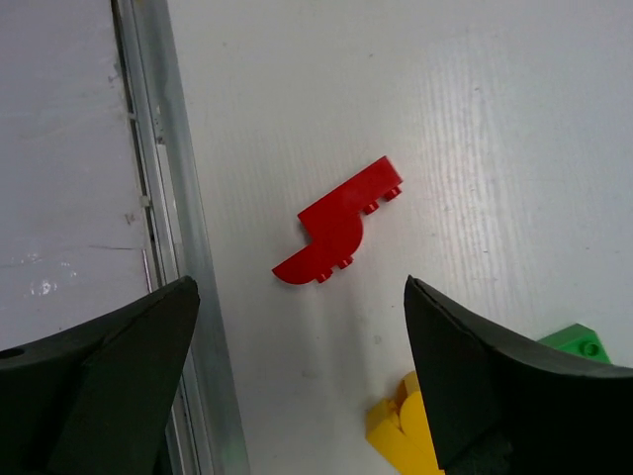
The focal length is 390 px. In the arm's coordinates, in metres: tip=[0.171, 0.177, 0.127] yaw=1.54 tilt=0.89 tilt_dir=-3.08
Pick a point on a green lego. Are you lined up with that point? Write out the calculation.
Green lego: at (579, 340)
Going straight down, the gripper lands at: (321, 269)
Gap right in the picture ≈ 0.154 m
Gap up in the picture ≈ -0.040 m
Picture right, in the arm's axes = (cos(yaw), sin(yaw)) = (cos(1.54), sin(1.54)) = (0.031, 1.000)
Picture up, in the arm's axes = (-sin(yaw), cos(yaw)) = (-1.000, 0.031)
Move = gap right · picture right + gap up · picture up = 0.154 · (0.031, 1.000) + (-0.040) · (-1.000, 0.031) = (0.045, 0.153) m
Goal = tip + move = (0.171, 0.177) + (0.045, 0.153) = (0.216, 0.330) m
Length of the move = √(0.045² + 0.153²) = 0.159 m
Lined up (within 0.02 m)? 0.159 ≥ 0.02, so no
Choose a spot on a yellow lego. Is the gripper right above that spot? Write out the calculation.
Yellow lego: at (397, 423)
Going straight down, the gripper lands at: (321, 269)
Gap right in the picture ≈ 0.046 m
Gap up in the picture ≈ -0.092 m
Picture right, in the arm's axes = (cos(yaw), sin(yaw)) = (cos(1.54), sin(1.54)) = (0.031, 1.000)
Picture up, in the arm's axes = (-sin(yaw), cos(yaw)) = (-1.000, 0.031)
Move = gap right · picture right + gap up · picture up = 0.046 · (0.031, 1.000) + (-0.092) · (-1.000, 0.031) = (0.093, 0.043) m
Goal = tip + move = (0.171, 0.177) + (0.093, 0.043) = (0.264, 0.220) m
Length of the move = √(0.093² + 0.043²) = 0.102 m
Lined up (within 0.02 m)? 0.102 ≥ 0.02, so no
